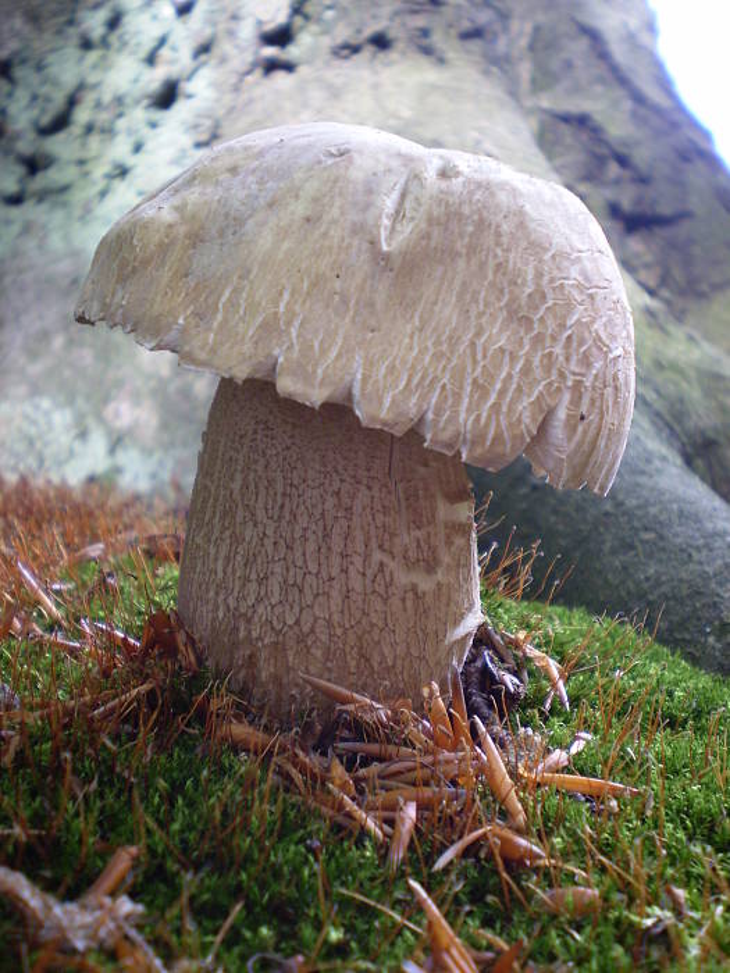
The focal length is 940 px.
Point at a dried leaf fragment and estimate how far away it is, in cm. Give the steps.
Location: (499, 777)
Endpoints: (473, 716), (522, 830)
Apparent span = sqrt((522 - 473)^2 + (830 - 716)^2) = 124 px
True span: about 2.1 cm
Depth = focal length * true span / apparent span = 940 * 2.1 / 124 = 15.9 cm
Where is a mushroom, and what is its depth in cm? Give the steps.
Location: (365, 385)
Endpoints: (302, 706), (398, 139)
Apparent span = sqrt((398 - 302)^2 + (706 - 139)^2) = 575 px
True span: about 9.3 cm
Depth = focal length * true span / apparent span = 940 * 9.3 / 575 = 15.2 cm
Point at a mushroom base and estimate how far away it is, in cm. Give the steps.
Location: (324, 553)
Endpoints: (213, 403), (427, 681)
Apparent span = sqrt((427 - 213)^2 + (681 - 403)^2) = 351 px
True span: about 6.4 cm
Depth = focal length * true span / apparent span = 940 * 6.4 / 351 = 17.1 cm
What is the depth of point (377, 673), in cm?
17.2
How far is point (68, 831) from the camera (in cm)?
13.4
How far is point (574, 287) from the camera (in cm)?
15.0
